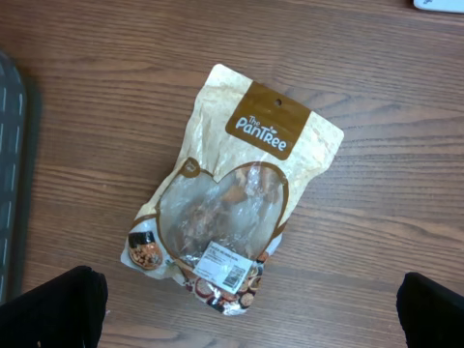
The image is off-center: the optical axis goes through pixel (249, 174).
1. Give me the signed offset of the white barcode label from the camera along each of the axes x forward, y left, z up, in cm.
(30.8, 2.6, -9.1)
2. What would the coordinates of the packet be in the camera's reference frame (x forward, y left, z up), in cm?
(30.6, -1.2, 3.0)
